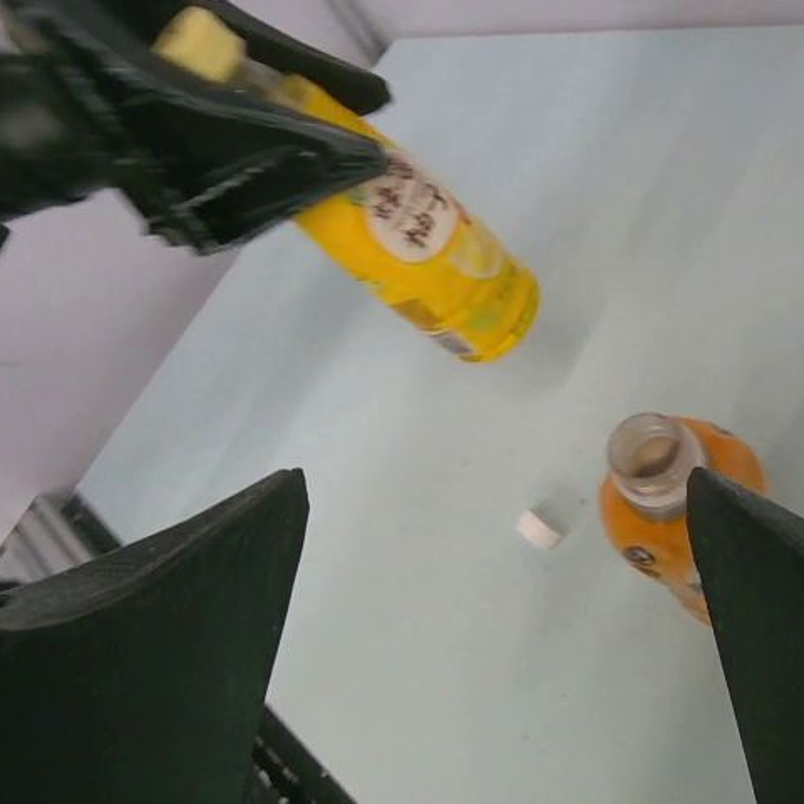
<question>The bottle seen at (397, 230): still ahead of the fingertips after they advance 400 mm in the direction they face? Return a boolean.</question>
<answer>False</answer>
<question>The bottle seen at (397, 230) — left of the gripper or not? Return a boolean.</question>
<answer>True</answer>
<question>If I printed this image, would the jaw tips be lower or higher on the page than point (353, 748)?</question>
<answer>Higher</answer>
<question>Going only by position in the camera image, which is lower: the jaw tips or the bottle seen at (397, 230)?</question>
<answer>The jaw tips</answer>
